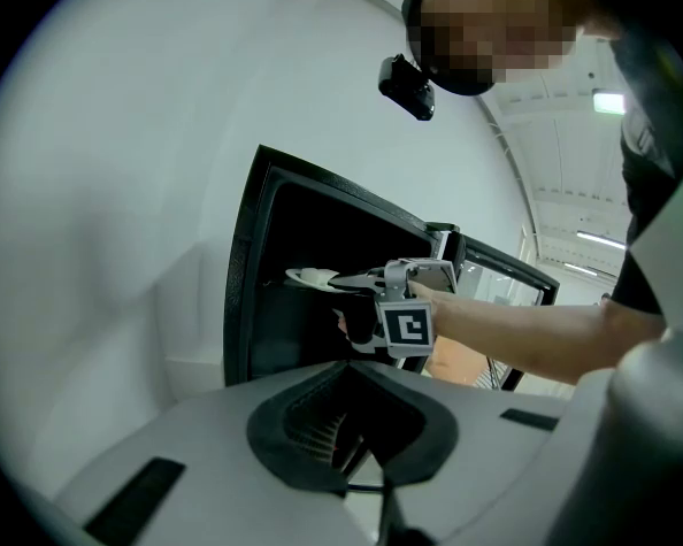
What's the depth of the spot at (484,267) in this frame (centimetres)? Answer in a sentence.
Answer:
From the viewpoint of this photo, the spot at (484,267) is 31.0 cm away.
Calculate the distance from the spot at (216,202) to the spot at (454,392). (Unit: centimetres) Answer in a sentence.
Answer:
As the crow flies, the spot at (216,202) to the spot at (454,392) is 76.0 cm.
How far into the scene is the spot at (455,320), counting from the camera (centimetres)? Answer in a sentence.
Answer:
Looking through the camera, the spot at (455,320) is about 17.7 cm away.
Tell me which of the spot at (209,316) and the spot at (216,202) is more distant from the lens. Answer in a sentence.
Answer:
Of the spot at (209,316) and the spot at (216,202), the more distant from the viewpoint is the spot at (209,316).
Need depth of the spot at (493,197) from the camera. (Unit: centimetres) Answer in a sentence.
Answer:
The range from the camera to the spot at (493,197) is 125.5 cm.
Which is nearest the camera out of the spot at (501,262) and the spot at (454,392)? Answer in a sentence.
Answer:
For the spot at (501,262) versus the spot at (454,392), closer to the camera is the spot at (454,392).
